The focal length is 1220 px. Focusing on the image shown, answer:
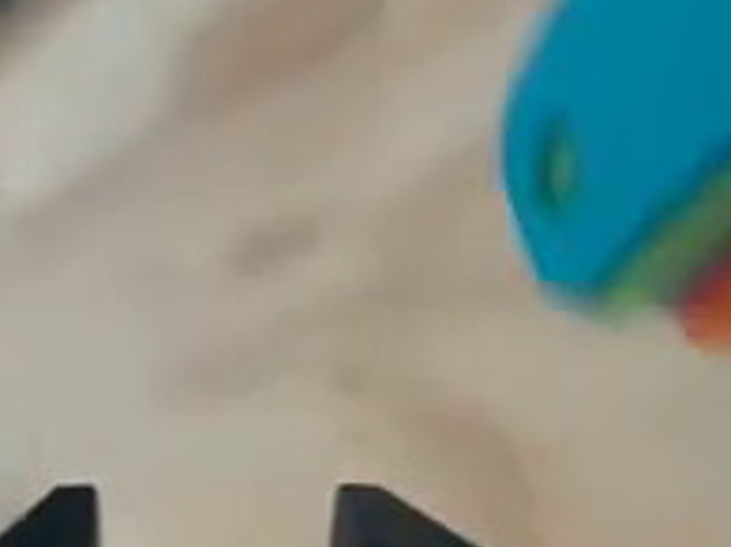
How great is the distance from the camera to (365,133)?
0.912ft

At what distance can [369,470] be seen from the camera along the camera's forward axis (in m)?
0.25

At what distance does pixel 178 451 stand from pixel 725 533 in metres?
0.16

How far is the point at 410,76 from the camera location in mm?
269

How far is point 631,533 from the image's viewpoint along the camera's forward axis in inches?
7.95

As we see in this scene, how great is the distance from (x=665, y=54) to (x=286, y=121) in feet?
0.60

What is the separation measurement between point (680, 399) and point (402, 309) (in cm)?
6.8

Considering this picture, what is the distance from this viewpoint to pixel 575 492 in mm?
212

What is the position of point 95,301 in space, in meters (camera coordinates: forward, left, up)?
(0.367, 0.083, -0.008)

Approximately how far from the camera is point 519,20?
0.25 m

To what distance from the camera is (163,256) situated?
33.8 centimetres

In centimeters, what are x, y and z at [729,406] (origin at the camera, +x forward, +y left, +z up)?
(19.5, -5.2, -2.0)

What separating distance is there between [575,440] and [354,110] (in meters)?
0.10

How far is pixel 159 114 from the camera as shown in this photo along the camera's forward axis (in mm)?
357

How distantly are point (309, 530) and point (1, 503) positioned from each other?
0.17 metres

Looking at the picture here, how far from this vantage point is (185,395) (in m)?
0.31

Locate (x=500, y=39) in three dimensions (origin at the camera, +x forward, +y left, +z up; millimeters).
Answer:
(251, -24, 45)
